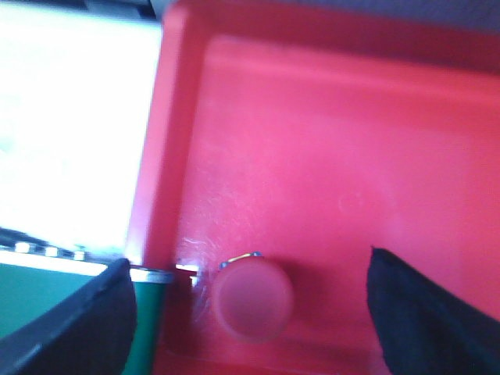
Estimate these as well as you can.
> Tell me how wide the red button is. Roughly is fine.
Around 4 cm.
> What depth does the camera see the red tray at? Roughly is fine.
Around 27 cm.
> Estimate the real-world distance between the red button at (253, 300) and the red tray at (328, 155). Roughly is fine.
Around 13 cm.
